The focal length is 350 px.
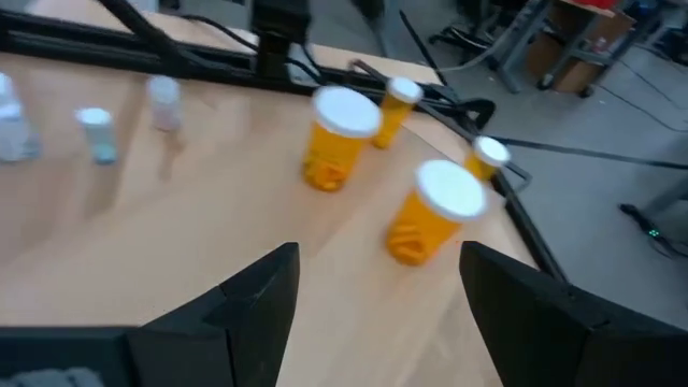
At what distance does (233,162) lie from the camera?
0.845 feet

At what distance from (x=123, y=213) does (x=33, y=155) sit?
0.266 meters

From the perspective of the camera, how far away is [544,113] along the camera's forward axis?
287.0cm

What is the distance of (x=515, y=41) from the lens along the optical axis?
3.059 metres

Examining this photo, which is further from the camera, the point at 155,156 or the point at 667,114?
the point at 667,114

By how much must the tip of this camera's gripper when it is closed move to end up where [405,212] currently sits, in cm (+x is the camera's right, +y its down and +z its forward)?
(2.9, -0.7, 11.7)

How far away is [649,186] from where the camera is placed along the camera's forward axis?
2.593m

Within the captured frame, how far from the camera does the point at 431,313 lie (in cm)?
22.6

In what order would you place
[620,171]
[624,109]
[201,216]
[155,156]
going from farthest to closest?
[624,109], [620,171], [155,156], [201,216]

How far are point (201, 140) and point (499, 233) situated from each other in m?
0.443

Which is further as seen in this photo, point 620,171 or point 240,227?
point 620,171

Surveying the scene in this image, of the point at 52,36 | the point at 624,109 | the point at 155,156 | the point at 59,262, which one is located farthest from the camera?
the point at 624,109

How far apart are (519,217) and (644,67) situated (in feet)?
17.117

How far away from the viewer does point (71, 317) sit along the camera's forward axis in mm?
165

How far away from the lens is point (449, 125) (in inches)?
25.77

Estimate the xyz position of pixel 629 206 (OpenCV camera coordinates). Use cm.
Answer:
(187.6, 7.6, 226.3)

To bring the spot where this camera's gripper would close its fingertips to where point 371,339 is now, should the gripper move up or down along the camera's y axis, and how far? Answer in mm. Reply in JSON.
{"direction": "down", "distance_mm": 66}

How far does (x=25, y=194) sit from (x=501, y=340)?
44.5 centimetres

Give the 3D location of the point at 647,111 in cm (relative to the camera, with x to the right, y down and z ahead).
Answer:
(311.6, -86.7, 353.2)

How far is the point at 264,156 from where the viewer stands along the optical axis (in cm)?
27.1

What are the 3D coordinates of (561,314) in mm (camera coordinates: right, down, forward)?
(39, 22, 62)

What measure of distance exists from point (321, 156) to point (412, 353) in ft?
0.454

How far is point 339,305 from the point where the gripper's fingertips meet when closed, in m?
0.113

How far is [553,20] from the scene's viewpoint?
3135 mm

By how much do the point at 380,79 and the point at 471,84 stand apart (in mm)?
2445

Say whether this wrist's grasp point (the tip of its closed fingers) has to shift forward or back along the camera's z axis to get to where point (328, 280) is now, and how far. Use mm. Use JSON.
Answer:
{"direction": "forward", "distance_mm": 110}

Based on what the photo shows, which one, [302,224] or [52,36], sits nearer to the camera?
[302,224]
